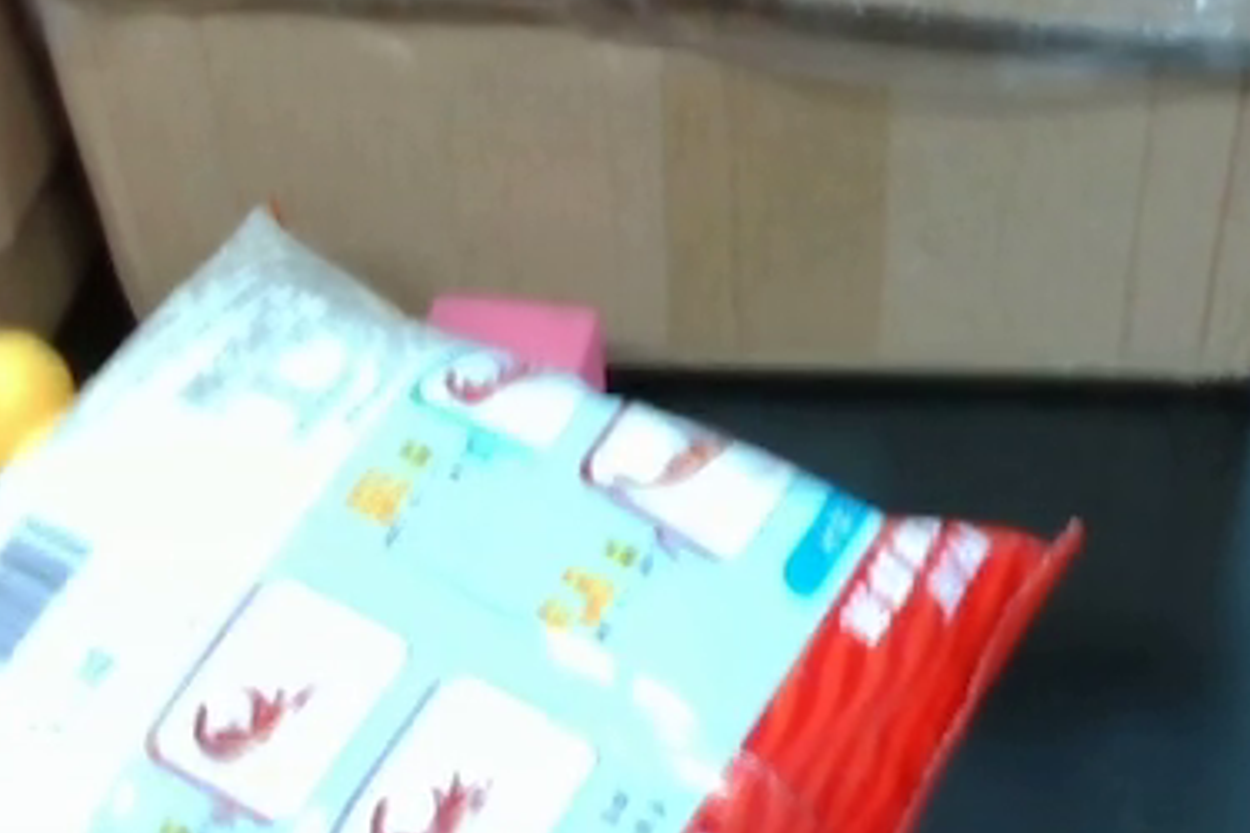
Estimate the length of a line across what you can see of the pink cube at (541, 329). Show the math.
Real span ≈ 3.7 cm
Opposite edges: (453, 297), (600, 351)
Span in the image = sqrt((600 - 453)^2 + (351 - 297)^2) = 157 px
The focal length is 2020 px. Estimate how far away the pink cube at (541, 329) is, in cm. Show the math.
Depth = focal length * real span / span in the image = 2020 * 3.7 / 157 = 47.6 cm
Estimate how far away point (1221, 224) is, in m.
0.491
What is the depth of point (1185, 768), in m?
0.427
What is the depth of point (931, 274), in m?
0.501
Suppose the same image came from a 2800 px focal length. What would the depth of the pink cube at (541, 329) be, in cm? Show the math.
Depth = focal length * real span / span in the image = 2800 * 3.7 / 157 = 66.0 cm
